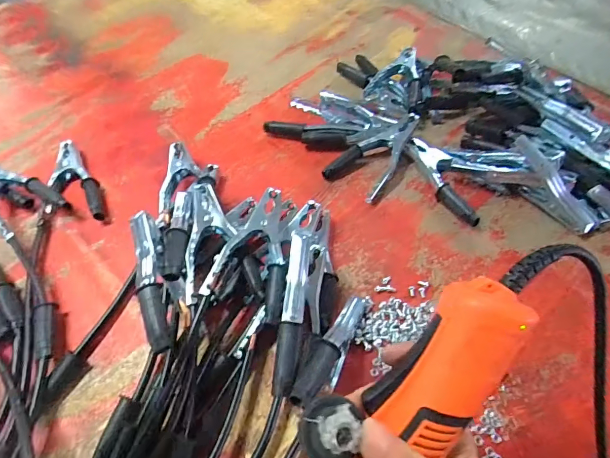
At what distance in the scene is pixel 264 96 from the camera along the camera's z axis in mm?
631

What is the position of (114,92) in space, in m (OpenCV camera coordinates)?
(-0.316, -0.226, 0.647)

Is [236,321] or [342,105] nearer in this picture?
[236,321]

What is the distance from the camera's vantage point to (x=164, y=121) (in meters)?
0.60

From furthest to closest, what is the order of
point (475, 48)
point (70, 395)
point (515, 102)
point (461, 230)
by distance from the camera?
point (475, 48) > point (515, 102) > point (461, 230) > point (70, 395)

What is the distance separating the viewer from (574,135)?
0.47 m

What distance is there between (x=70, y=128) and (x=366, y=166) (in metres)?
0.46

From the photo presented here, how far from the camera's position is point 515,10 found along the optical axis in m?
0.74

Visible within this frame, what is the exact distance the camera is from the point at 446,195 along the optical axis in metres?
0.49

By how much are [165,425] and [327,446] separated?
21.4 centimetres

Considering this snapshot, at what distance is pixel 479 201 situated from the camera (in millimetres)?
510

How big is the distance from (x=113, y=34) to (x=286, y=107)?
402mm

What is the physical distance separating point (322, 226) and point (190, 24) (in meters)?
0.55

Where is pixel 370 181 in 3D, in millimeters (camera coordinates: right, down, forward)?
(87, -64, 524)

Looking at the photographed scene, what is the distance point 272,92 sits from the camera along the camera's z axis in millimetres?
635

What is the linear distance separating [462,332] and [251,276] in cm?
24.3

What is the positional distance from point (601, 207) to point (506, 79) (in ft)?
0.68

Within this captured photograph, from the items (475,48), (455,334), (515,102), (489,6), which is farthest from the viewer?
(489,6)

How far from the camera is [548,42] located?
0.68 meters

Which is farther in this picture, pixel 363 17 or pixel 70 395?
pixel 363 17

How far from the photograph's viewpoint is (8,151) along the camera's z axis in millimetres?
580

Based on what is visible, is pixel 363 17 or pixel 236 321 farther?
pixel 363 17

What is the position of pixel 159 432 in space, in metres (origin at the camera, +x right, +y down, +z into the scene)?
(-0.124, 0.174, 0.335)
